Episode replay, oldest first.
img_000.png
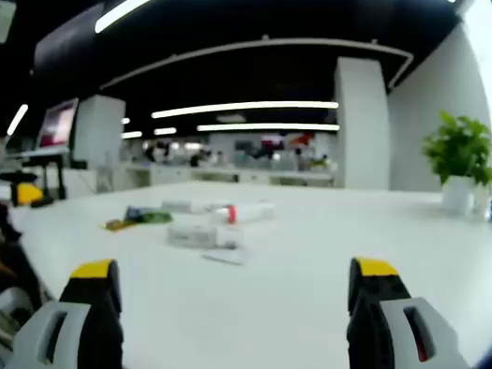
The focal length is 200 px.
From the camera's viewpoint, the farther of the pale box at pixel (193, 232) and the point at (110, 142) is the point at (110, 142).
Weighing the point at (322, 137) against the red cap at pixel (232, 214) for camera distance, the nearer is the red cap at pixel (232, 214).
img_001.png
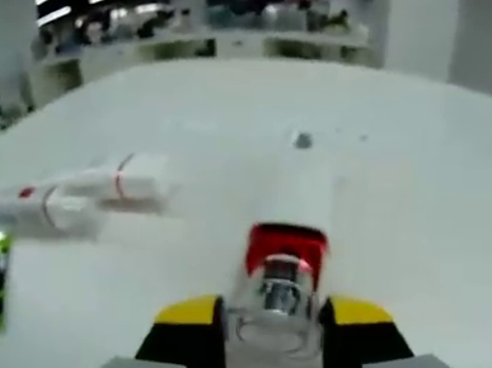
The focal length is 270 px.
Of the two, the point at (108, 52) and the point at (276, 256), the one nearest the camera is the point at (276, 256).
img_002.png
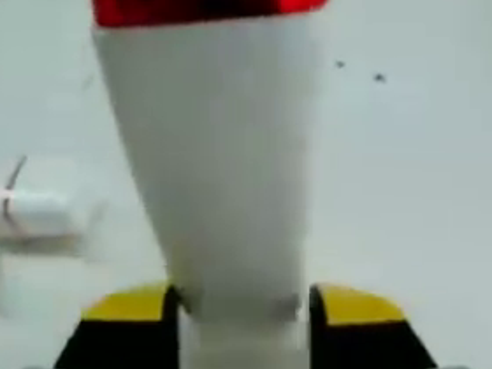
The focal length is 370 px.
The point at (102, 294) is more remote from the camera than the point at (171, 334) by 59 mm.
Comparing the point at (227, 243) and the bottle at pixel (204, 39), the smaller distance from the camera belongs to the bottle at pixel (204, 39).
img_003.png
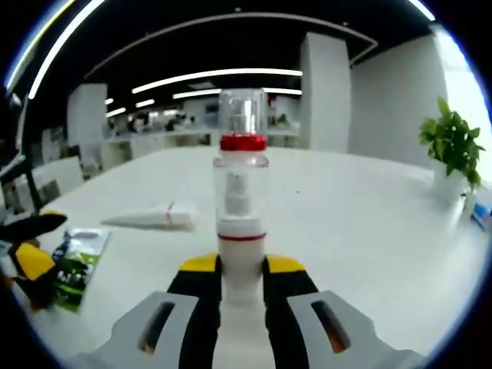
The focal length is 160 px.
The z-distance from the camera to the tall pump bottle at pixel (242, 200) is 82 mm.
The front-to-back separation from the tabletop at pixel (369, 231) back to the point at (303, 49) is 1799 mm.
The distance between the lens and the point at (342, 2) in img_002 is 384 mm.
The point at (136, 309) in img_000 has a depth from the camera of 139 mm.
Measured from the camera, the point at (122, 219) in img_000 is 390 mm away.
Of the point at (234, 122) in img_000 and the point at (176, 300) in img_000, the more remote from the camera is the point at (234, 122) in img_000.
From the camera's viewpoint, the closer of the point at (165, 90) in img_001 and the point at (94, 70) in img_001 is the point at (165, 90) in img_001.
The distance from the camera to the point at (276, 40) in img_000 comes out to 2214 mm.
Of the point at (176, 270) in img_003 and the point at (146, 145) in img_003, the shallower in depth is the point at (176, 270) in img_003.
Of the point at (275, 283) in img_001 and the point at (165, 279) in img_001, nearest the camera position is the point at (275, 283) in img_001.
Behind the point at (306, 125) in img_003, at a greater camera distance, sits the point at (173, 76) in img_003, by 1241 mm.
